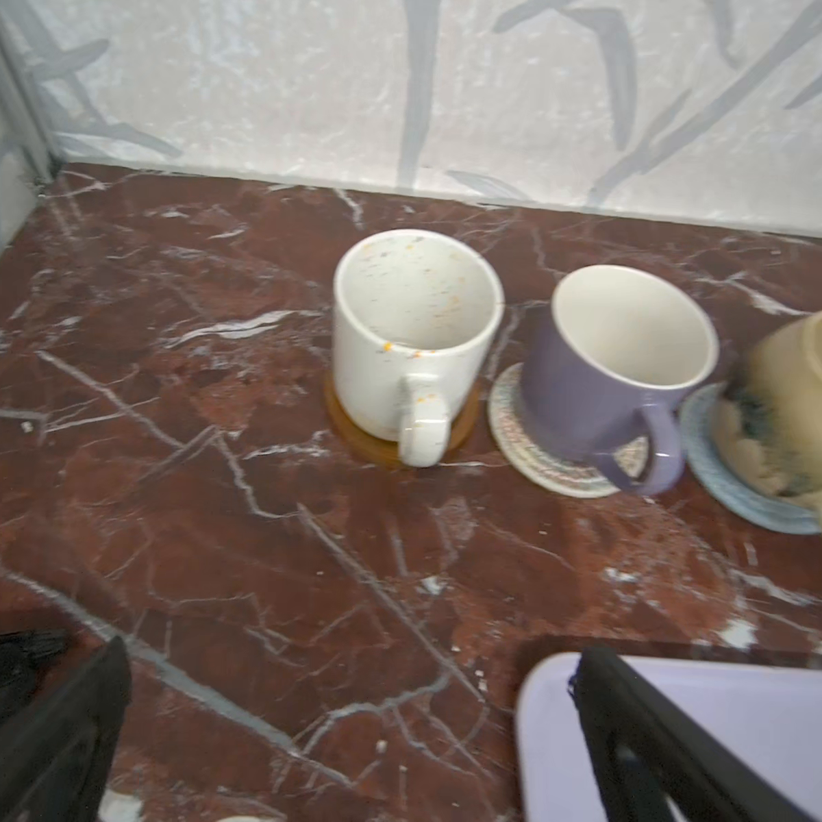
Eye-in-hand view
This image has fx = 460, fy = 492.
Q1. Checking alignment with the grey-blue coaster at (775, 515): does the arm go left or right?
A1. To line up with the grey-blue coaster at (775, 515), the gripper must shift right.

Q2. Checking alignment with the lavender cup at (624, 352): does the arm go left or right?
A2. To line up with the lavender cup at (624, 352), the gripper must shift right.

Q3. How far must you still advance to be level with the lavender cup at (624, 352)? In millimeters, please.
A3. The approach depth from the fingertips to the lavender cup at (624, 352) is about 221 millimeters.

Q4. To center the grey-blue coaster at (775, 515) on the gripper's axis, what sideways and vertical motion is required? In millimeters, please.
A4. To line the gripper up with the grey-blue coaster at (775, 515) in its own frame, it should move 274 millimeters to the right and 101 millimeters down.

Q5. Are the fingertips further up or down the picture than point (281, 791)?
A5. The fingertips are further up in the picture.

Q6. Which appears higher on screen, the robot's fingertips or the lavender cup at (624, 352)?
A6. In the image, the lavender cup at (624, 352) appears higher than the robot's fingertips.

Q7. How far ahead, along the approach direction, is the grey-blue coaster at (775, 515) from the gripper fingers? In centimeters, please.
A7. The grey-blue coaster at (775, 515) lies ahead of the gripper tips, along the gripper axis, by 17.0 centimeters.

